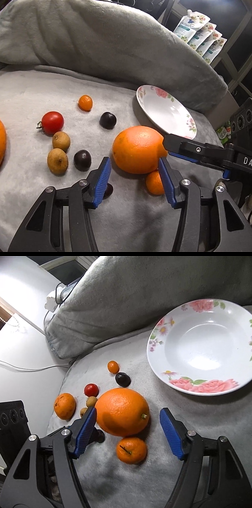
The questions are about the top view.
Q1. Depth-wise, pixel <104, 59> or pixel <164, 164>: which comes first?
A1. pixel <164, 164>

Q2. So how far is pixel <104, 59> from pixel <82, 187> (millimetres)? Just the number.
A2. 253

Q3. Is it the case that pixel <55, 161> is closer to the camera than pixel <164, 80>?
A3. Yep.

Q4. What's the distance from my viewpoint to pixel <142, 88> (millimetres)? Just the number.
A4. 283

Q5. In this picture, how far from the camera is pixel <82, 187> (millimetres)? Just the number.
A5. 72

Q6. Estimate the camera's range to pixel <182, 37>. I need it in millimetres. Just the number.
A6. 360

